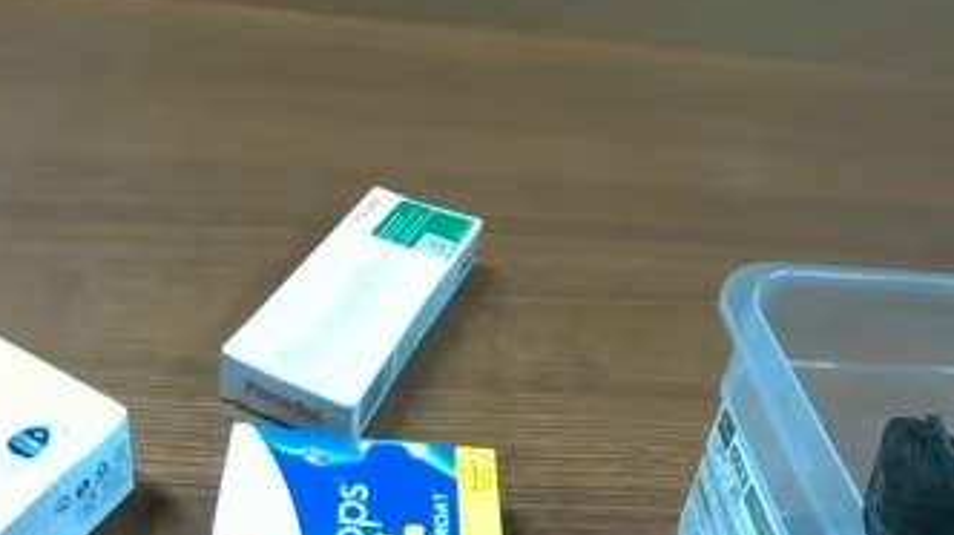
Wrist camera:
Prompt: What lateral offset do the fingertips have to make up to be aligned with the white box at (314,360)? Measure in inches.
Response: 1.4 in to the left.

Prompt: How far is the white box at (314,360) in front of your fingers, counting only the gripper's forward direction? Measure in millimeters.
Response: 170 mm.

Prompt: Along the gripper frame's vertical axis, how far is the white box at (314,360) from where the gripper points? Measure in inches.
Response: 5.1 in down.

